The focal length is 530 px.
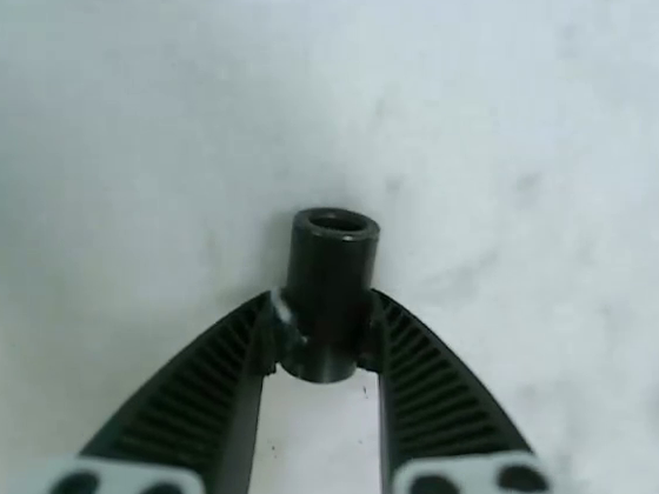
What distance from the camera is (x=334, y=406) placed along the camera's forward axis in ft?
0.443

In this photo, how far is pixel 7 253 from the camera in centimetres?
13.9

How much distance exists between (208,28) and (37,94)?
4.5 centimetres

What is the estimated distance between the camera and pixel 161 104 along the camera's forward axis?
0.396ft

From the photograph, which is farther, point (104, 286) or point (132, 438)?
point (104, 286)

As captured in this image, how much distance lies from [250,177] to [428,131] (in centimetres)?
4.1

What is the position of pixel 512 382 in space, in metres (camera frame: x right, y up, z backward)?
(0.043, -0.032, -0.125)

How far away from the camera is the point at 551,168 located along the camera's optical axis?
0.111m

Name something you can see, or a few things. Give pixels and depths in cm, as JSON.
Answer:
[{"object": "short black sleeve", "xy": [332, 259], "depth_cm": 10.9}]

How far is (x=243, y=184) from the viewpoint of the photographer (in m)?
0.123

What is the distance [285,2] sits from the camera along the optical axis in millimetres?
111

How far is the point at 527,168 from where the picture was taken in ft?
0.366

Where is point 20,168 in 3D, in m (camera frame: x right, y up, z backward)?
(-0.075, 0.019, -0.131)

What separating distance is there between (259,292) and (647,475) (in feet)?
0.341

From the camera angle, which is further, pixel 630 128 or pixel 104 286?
pixel 104 286

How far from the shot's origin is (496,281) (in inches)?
4.69

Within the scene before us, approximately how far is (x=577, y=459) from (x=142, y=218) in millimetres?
121

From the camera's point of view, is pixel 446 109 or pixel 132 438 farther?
pixel 446 109
